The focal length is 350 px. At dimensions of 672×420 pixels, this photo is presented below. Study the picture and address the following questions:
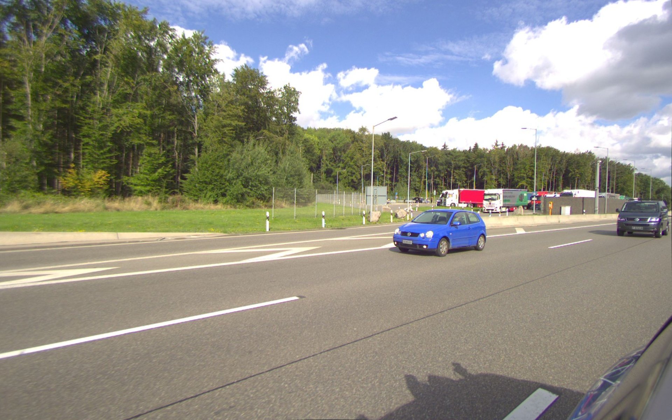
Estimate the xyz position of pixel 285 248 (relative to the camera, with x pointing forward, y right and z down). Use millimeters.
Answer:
(12135, -1593, 1420)

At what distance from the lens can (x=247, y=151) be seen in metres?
41.4

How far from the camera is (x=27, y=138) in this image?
33.6 metres

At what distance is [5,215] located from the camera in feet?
66.4

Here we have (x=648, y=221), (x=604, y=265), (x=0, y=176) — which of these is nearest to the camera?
(x=604, y=265)

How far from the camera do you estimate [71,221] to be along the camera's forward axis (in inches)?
701

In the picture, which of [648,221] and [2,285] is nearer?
[2,285]

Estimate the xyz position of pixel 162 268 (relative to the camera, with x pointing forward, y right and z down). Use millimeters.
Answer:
(8033, -3913, 1398)

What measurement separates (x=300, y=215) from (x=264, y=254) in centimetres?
1916

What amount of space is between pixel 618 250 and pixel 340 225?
15553mm

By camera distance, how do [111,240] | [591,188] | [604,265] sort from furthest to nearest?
[591,188] → [111,240] → [604,265]

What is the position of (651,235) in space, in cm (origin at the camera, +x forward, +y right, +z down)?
(1901, 1749, 155)

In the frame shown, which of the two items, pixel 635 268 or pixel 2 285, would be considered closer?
pixel 2 285

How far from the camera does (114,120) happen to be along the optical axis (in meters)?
36.3

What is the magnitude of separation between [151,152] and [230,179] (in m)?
9.32

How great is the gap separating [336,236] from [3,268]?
12.1 metres

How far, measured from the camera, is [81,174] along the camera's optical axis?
3348 cm

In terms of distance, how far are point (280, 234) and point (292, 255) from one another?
792 centimetres

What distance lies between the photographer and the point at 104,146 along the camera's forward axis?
126 feet

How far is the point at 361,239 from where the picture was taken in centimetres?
1562

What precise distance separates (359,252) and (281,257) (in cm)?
264

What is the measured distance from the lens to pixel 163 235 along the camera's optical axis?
15.6 m
